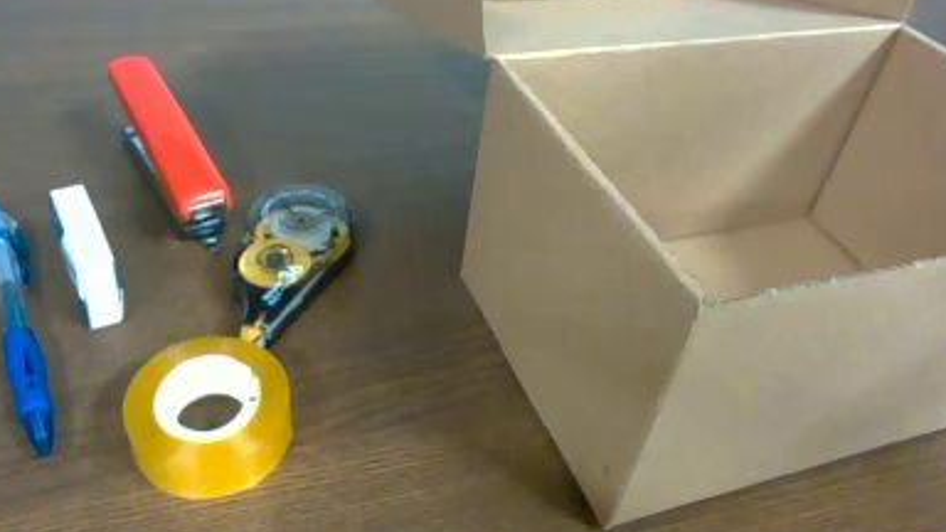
| the yellow tape roll at 205,464 - width | 51 millimetres |
| farthest of the yellow tape roll at 205,464 and the blue pen at 3,237 | The blue pen |
